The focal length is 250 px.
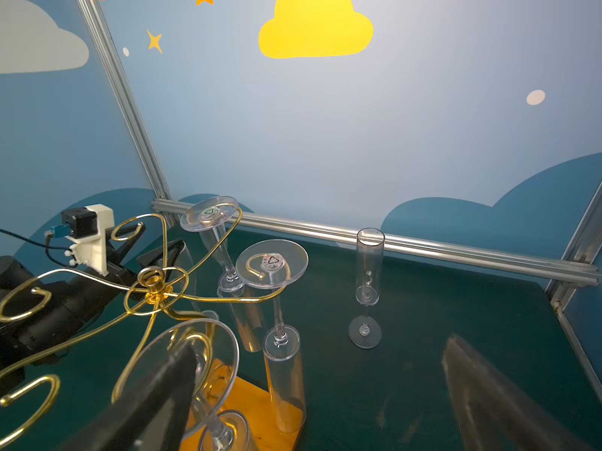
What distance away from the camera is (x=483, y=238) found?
0.602 m

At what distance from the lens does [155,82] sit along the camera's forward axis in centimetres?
72.4

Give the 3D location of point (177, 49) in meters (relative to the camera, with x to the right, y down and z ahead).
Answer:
(-0.318, -0.427, 0.642)

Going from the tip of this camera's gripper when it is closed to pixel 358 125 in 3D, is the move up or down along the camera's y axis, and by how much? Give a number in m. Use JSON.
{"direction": "up", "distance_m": 0.264}

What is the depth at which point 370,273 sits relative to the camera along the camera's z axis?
0.440m

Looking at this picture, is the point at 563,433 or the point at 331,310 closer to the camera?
the point at 563,433

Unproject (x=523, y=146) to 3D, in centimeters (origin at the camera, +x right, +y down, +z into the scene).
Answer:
(44.5, -14.8, 47.1)

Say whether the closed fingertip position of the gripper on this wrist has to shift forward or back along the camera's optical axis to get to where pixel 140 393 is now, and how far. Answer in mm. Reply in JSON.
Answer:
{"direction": "back", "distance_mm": 24}

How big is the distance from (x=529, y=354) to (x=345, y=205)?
475 mm

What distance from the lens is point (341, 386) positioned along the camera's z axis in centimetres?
47.6

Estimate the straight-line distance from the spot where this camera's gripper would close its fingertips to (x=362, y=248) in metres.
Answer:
0.336

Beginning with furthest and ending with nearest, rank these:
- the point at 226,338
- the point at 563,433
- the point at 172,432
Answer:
1. the point at 226,338
2. the point at 172,432
3. the point at 563,433

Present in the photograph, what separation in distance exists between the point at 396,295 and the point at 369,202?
0.229 metres

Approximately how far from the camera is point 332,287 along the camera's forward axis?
65.5 cm

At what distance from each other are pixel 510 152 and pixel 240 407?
2.221 ft

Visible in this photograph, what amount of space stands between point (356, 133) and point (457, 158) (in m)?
0.230

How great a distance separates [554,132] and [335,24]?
0.467 meters

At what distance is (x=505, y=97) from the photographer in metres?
0.442

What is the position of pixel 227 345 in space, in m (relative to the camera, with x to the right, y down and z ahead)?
(-0.050, 0.077, 0.185)

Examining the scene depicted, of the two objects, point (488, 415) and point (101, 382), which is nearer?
point (488, 415)

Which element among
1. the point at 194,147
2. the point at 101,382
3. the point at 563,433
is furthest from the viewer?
the point at 194,147

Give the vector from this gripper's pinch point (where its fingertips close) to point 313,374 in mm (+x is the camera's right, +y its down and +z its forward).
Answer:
(21, 218, 401)

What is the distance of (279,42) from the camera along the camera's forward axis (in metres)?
0.539

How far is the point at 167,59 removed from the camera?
669mm

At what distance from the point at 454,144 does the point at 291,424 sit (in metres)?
0.568

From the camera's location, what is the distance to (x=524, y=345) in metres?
0.486

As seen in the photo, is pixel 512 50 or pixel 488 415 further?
pixel 512 50
